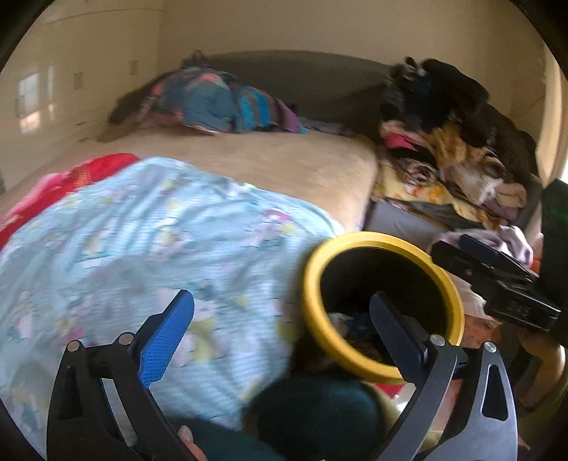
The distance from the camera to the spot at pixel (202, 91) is 860 millimetres.
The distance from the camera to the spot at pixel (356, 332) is 433 millimetres.
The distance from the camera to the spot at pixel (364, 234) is 383 millimetres.
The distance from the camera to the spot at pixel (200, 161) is 706 millimetres.
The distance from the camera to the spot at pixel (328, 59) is 1227 millimetres.
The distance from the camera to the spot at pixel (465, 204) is 762 millimetres.
